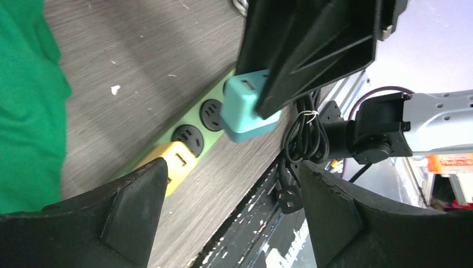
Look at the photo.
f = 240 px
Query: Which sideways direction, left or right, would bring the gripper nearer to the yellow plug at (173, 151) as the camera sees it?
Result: Left.
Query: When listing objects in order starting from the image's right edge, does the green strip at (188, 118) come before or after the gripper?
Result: After.
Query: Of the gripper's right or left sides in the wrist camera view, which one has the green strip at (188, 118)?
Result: Left.
